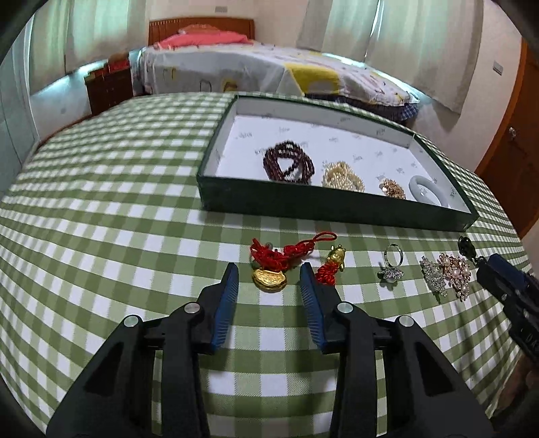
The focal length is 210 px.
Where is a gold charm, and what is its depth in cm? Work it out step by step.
Location: (268, 280)
Opposite edges: (252, 278), (286, 283)
Span in pixels = √((286 − 252)² + (283 − 278)²) = 34 px
Real span ≈ 2.2 cm
Distance = focal length × real span ÷ span in pixels = 210 × 2.2 ÷ 34 = 13.6 cm
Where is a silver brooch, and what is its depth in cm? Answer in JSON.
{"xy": [431, 270], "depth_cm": 14.1}
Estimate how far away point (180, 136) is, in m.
0.239
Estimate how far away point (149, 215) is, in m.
0.153
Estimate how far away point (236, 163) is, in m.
0.207
